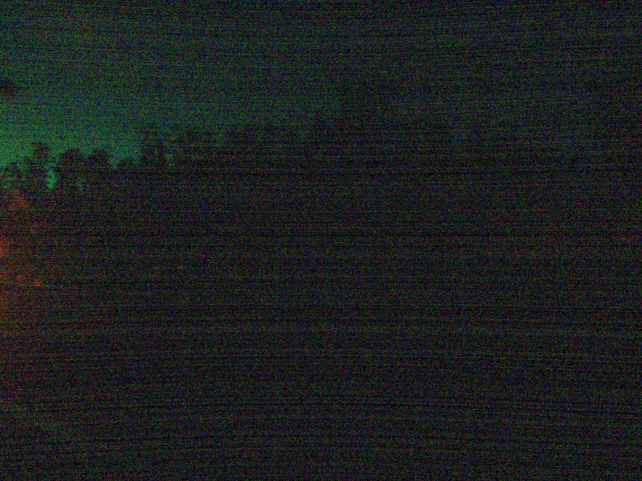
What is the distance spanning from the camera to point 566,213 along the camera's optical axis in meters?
37.9

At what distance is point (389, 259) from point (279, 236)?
32134 mm

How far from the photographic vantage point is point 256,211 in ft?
199

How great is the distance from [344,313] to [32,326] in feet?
21.9

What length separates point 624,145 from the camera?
4388 cm

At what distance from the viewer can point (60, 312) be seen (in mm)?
9488

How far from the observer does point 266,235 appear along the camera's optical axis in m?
54.1

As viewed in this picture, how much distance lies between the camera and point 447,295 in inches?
503

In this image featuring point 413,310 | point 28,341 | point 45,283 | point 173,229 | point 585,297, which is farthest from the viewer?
point 173,229

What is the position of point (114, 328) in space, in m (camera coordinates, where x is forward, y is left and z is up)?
(7.54, 4.06, -1.67)

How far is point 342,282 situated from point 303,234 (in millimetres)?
39266

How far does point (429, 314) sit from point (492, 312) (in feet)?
5.89

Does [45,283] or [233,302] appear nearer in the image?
[233,302]

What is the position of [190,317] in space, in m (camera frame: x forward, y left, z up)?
(8.91, 3.00, -1.70)

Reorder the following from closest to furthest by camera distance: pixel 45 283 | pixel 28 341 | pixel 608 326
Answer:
pixel 28 341
pixel 608 326
pixel 45 283

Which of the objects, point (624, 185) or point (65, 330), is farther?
point (624, 185)

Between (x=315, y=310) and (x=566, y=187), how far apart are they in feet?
121

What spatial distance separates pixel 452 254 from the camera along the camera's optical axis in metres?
20.4

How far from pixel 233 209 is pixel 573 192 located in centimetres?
4404

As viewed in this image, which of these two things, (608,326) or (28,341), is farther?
(608,326)

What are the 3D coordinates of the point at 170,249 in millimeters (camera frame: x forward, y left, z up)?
(68809, 26722, -1610)

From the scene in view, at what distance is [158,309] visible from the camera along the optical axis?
10.0m

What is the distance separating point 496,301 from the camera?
38.6 ft
